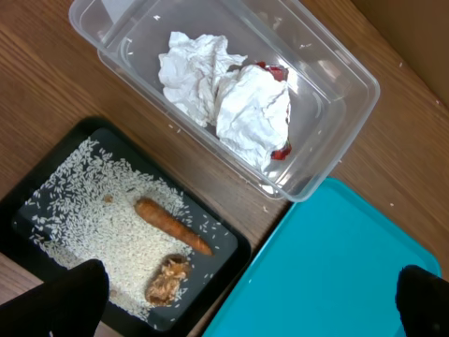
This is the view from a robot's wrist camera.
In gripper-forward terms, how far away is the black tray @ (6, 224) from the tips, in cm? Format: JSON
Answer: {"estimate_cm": 22.5}
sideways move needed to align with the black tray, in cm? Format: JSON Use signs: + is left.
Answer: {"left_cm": 29.9}
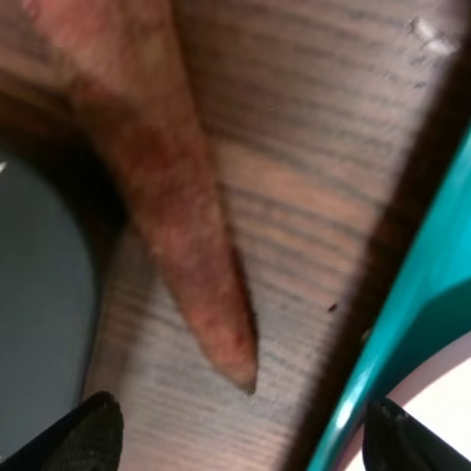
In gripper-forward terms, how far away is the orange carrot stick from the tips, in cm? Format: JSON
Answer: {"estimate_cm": 2.4}
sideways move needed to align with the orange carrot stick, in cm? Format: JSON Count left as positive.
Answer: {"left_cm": 2.4}
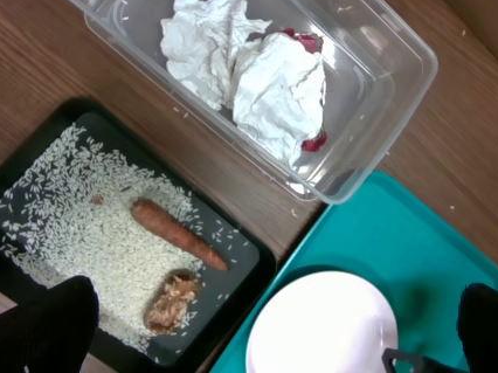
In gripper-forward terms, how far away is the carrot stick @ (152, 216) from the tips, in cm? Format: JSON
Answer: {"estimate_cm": 25.0}
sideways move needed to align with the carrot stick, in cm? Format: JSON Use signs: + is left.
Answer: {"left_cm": 12.9}
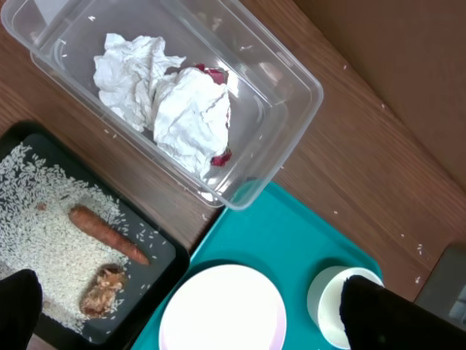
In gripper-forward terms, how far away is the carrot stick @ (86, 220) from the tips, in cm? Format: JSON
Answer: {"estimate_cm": 25.0}
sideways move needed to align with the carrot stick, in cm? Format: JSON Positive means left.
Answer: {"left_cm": 12.9}
